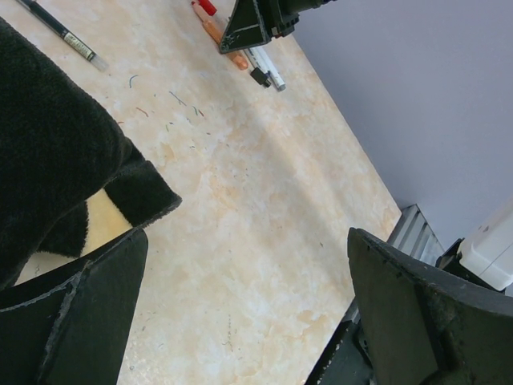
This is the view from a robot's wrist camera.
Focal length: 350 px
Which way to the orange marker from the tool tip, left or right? Left
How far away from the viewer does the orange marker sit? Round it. Approx. 19 inches
